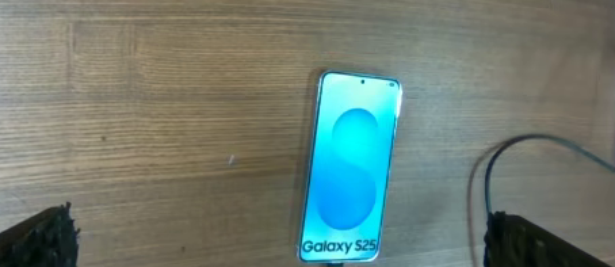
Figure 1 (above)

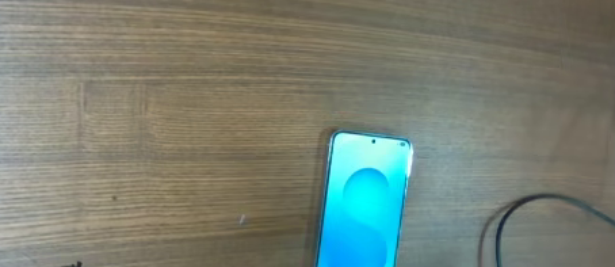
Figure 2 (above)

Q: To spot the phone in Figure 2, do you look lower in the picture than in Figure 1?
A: Yes.
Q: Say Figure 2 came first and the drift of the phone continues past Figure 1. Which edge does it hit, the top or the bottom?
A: The top.
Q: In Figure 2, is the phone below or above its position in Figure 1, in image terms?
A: Below.
